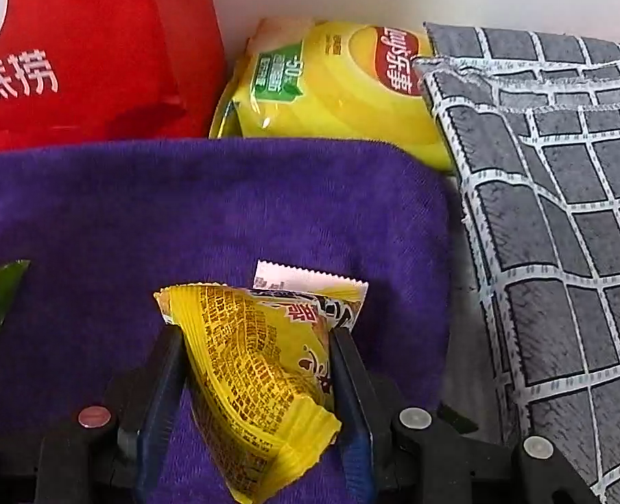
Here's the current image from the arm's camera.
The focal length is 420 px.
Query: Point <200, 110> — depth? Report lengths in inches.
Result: 8.7
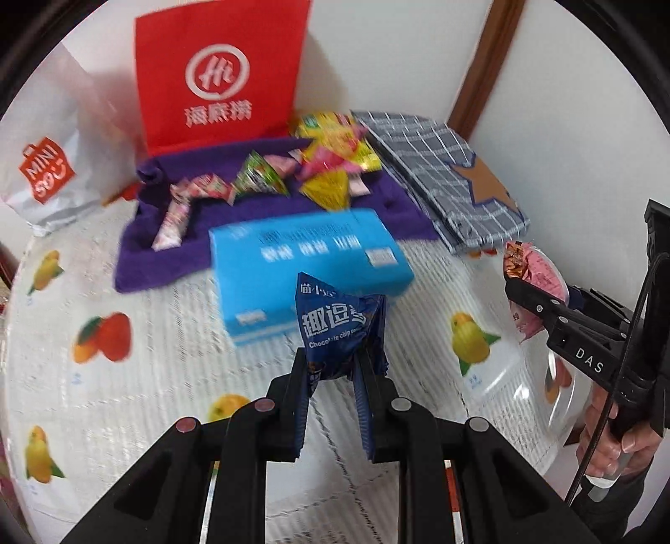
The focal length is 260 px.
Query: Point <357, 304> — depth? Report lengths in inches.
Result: 4.7
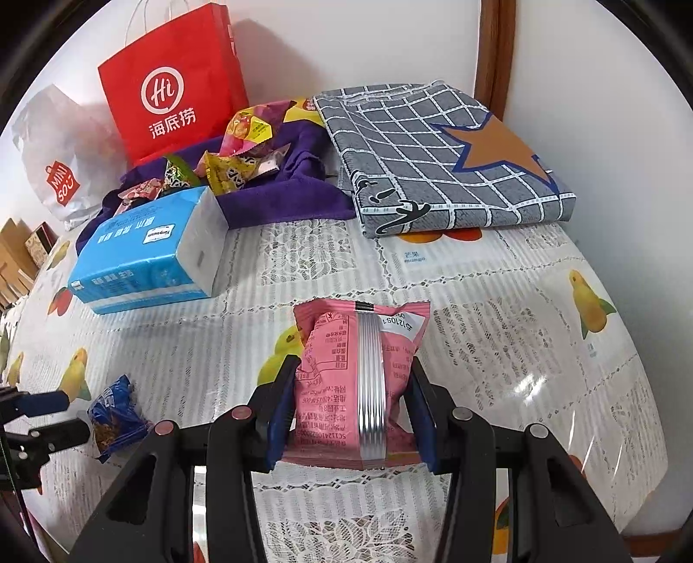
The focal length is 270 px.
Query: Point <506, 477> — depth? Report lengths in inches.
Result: 4.2
